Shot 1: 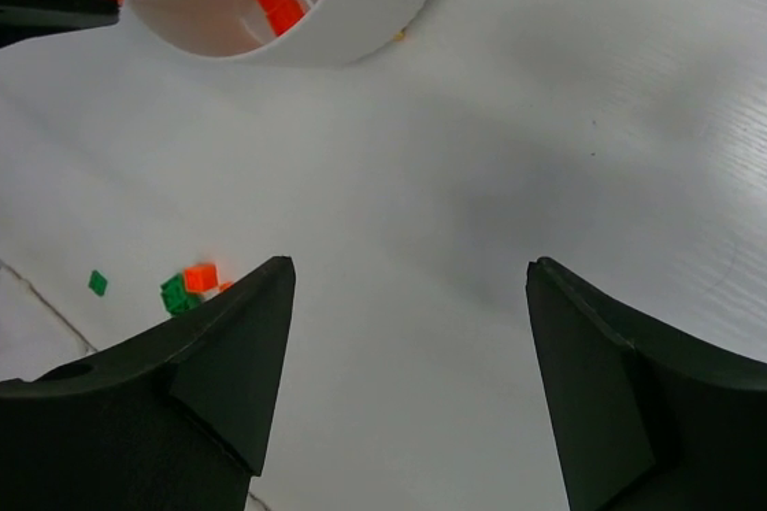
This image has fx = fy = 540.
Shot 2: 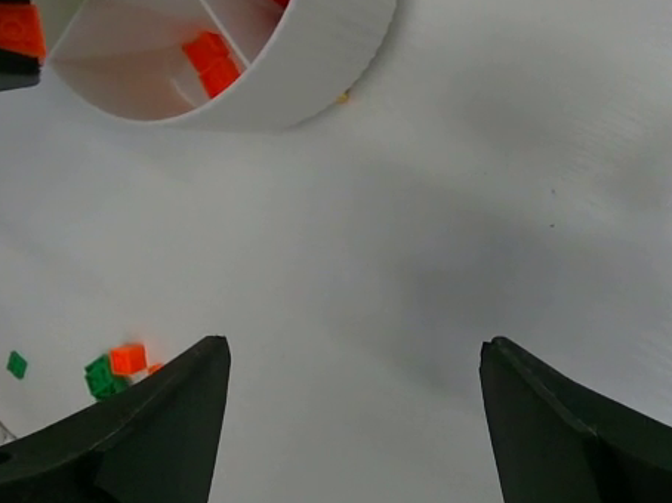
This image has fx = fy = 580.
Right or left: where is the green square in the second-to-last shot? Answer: Left
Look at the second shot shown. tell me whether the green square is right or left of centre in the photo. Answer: Left
